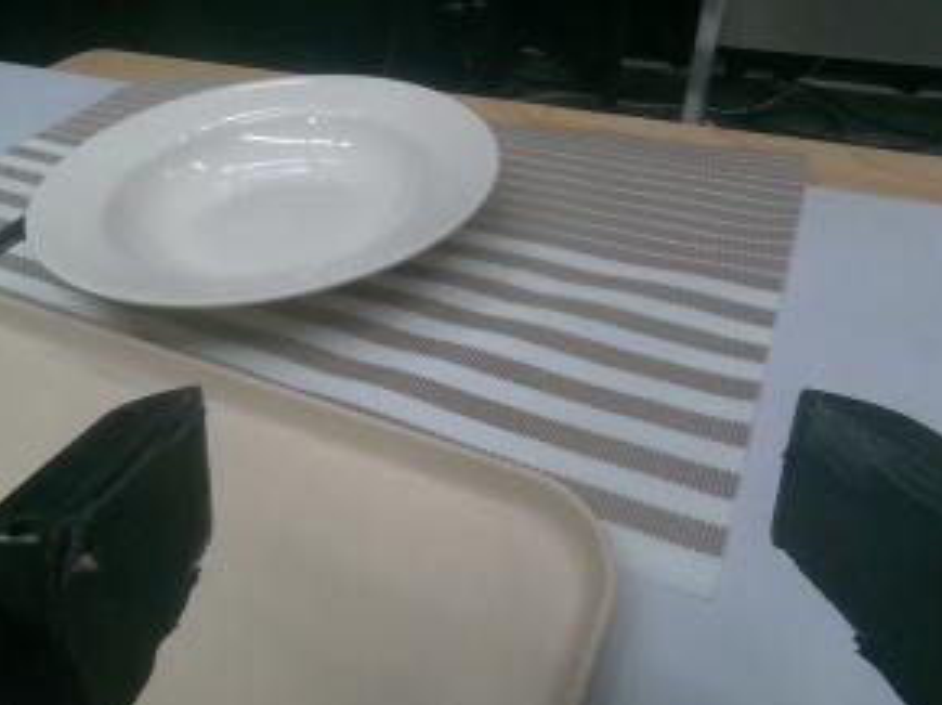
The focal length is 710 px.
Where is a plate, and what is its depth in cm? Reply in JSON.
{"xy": [267, 186], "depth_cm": 36.8}
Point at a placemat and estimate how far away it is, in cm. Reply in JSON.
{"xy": [557, 342], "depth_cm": 27.4}
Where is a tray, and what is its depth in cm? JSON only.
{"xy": [381, 648], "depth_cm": 18.9}
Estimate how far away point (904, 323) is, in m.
0.269
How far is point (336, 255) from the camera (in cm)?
31.6
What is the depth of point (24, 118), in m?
0.479
